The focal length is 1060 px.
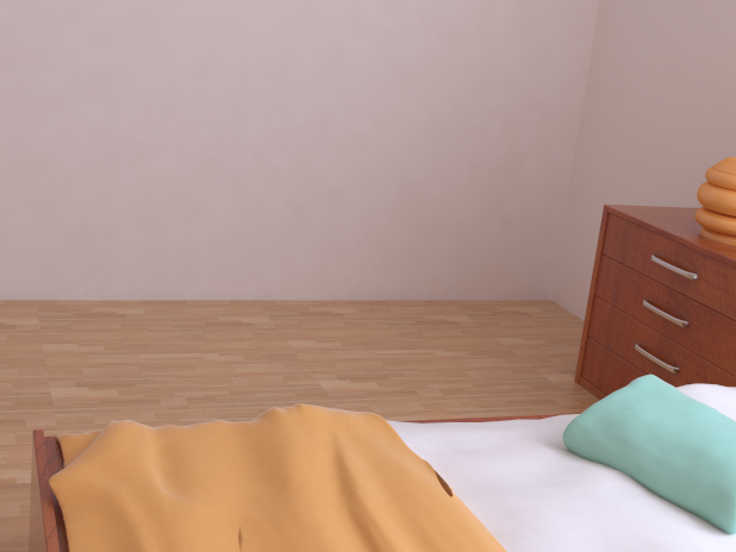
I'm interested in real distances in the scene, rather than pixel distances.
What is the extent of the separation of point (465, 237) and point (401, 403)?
124 centimetres

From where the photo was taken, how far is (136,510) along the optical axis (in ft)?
5.91

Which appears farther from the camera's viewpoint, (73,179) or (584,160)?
(584,160)

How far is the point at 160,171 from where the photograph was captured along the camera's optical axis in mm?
3818

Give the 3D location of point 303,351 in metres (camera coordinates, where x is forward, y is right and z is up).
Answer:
(3.60, -0.22, -0.26)

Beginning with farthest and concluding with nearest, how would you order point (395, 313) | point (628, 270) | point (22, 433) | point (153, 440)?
point (395, 313), point (628, 270), point (22, 433), point (153, 440)

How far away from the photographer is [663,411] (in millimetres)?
2239

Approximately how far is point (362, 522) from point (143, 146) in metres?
2.28

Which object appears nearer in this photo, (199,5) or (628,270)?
(628,270)

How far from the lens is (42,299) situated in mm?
3810

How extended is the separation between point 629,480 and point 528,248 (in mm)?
2359

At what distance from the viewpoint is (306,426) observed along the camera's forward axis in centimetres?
217

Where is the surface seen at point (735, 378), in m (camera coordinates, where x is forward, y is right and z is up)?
(2.86, 0.99, -0.28)

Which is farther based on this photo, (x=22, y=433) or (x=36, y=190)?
(x=36, y=190)

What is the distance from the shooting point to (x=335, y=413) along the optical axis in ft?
7.46

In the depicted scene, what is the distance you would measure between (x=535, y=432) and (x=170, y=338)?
1616mm

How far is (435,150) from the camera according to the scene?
416 cm

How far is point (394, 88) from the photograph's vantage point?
4.03m

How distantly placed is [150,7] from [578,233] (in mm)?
1926

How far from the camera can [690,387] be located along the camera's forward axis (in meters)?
2.50

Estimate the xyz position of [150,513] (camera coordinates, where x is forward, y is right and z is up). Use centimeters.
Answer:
(180, -37, -40)

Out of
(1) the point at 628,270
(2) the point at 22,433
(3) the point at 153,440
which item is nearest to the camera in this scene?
(3) the point at 153,440

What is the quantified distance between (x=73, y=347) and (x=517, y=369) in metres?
1.49
